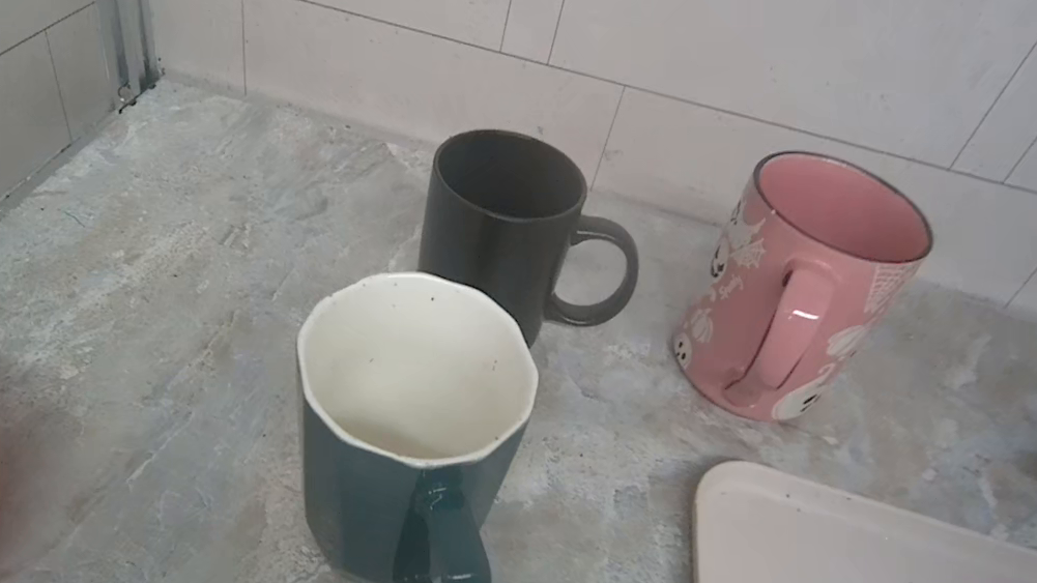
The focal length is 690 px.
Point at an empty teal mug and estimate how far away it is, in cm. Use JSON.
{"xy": [365, 490], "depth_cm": 23.5}
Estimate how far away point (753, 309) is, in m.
0.349
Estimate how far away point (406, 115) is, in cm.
58.1
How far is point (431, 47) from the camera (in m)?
0.547
